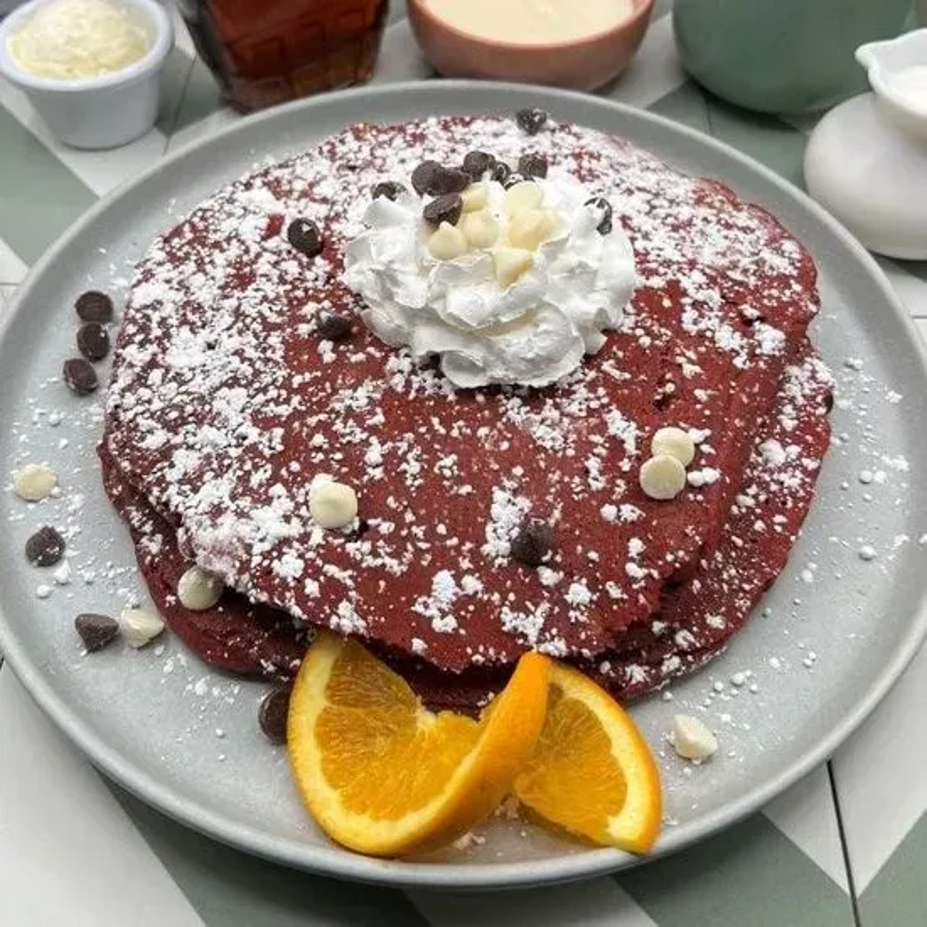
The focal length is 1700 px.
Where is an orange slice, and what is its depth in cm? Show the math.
Pixel: (401, 749)
Endpoints: (287, 742), (530, 755)
Size in pixels = sqrt((530 - 287)^2 + (755 - 742)^2) = 243 px
Actual size ≈ 5.5 cm
Distance from the camera = focal length * actual size / size in pixels = 1700 * 5.5 / 243 = 38.5 cm
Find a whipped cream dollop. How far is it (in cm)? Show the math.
Pixel: (496, 280)
Endpoints: (344, 280), (634, 283)
Size in pixels = sqrt((634 - 344)^2 + (283 - 280)^2) = 290 px
Actual size ≈ 7.3 cm
Distance from the camera = focal length * actual size / size in pixels = 1700 * 7.3 / 290 = 42.8 cm
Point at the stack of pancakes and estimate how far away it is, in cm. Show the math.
Pixel: (464, 450)
Endpoints: (105, 430), (828, 435)
Size in pixels = sqrt((828 - 105)^2 + (435 - 430)^2) = 723 px
Actual size ≈ 18.2 cm
Distance from the camera = focal length * actual size / size in pixels = 1700 * 18.2 / 723 = 42.8 cm
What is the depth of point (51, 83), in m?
0.534
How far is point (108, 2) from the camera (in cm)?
56.5
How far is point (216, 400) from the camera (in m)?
0.436
